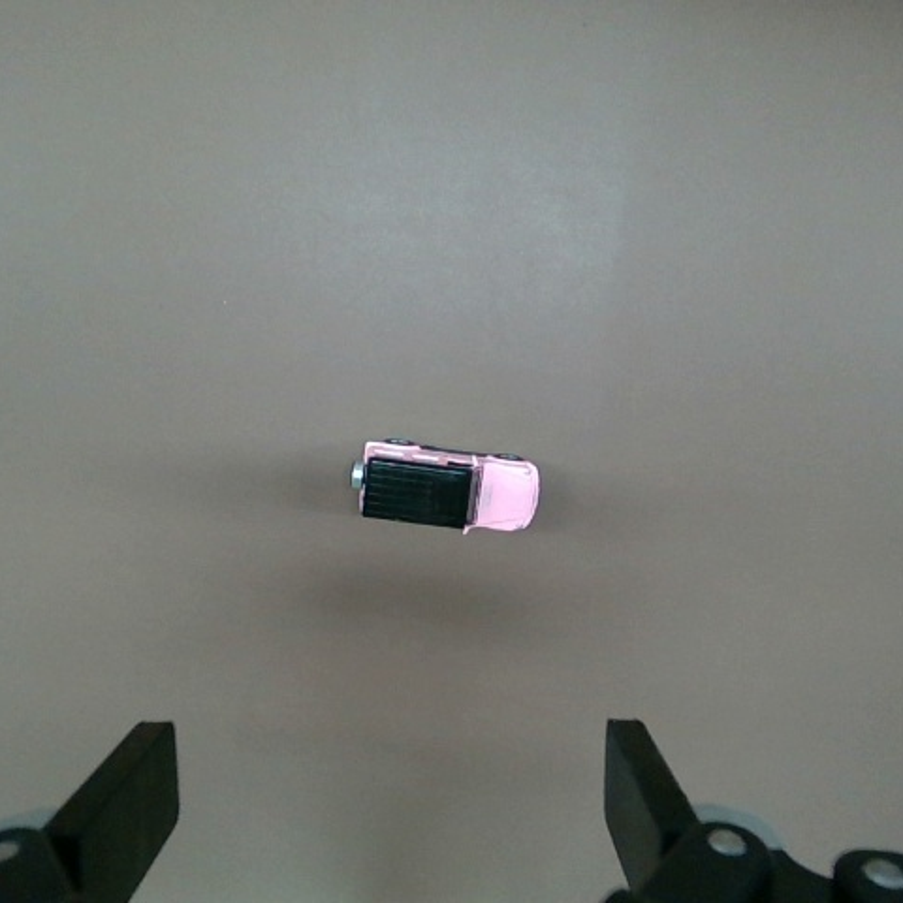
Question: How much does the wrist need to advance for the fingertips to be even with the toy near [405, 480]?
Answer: about 32.0 centimetres

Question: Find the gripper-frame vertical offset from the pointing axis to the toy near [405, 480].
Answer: 2.1 centimetres up

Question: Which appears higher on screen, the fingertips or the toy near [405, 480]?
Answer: the toy near [405, 480]

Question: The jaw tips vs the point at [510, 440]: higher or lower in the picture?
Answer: lower

